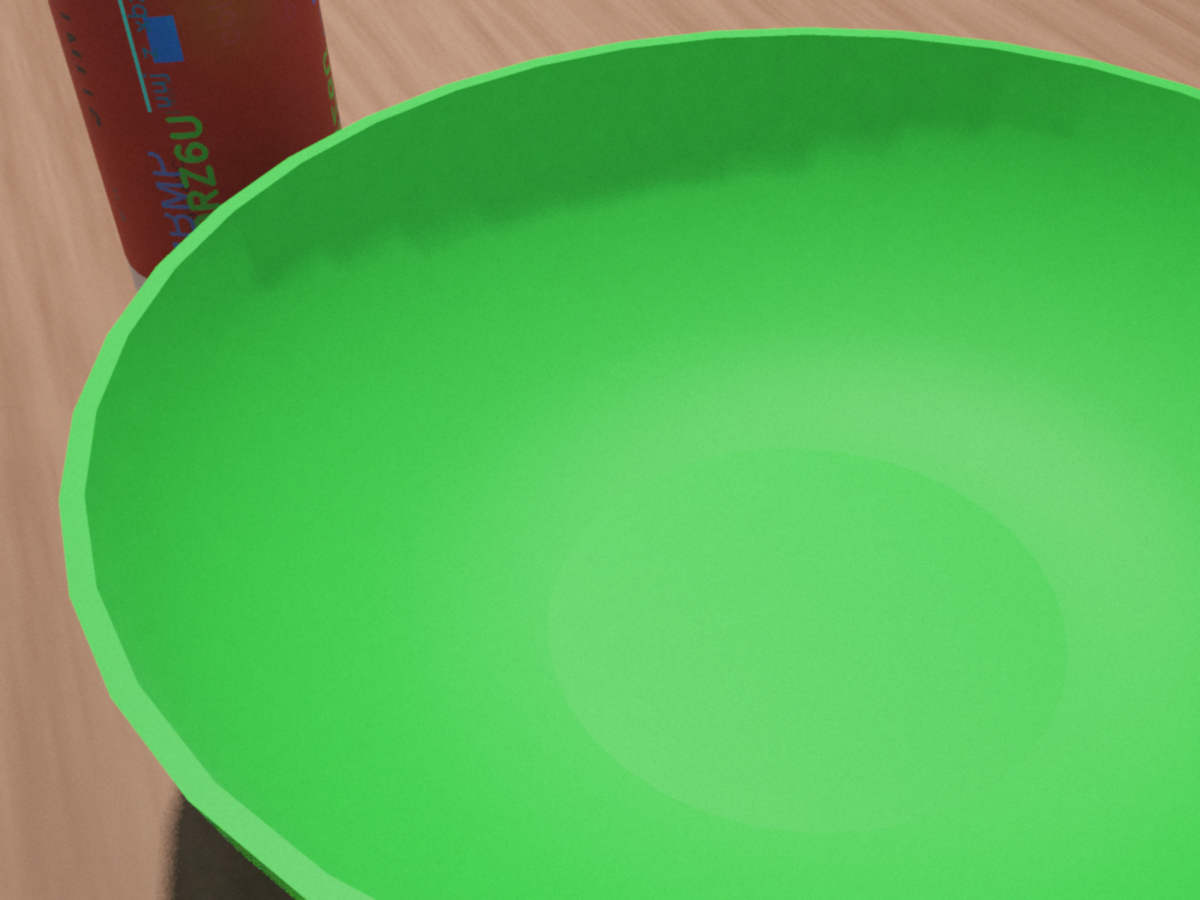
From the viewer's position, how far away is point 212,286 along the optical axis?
0.715ft

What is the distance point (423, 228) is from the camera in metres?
0.252

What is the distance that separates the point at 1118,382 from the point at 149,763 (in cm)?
16.8

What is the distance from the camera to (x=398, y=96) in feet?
1.214

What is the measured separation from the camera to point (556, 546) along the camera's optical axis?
9.31 inches

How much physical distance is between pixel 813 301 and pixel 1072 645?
8.3 cm

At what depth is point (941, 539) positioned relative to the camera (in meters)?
0.234

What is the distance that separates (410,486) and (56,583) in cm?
6.2

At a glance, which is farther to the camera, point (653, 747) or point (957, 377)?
point (957, 377)

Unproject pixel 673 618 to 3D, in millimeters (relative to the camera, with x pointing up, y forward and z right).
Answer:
(-26, 224, 11)

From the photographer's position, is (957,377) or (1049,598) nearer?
(1049,598)

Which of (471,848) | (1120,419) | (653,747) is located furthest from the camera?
(1120,419)

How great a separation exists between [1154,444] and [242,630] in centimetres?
14.8

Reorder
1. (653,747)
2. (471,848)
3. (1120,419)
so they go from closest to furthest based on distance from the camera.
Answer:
(471,848) < (653,747) < (1120,419)

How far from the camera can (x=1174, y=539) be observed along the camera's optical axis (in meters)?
0.225

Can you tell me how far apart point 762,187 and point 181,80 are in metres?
0.106

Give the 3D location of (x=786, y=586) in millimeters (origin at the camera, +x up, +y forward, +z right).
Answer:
(-22, 228, 30)

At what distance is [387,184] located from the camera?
24.7 centimetres

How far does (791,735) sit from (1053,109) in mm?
123

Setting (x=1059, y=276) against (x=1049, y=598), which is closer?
(x=1049, y=598)

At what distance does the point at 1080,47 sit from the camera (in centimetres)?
37.5

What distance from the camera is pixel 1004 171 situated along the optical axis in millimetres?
259

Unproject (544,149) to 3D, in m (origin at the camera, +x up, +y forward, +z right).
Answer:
(0.055, 0.261, -0.010)
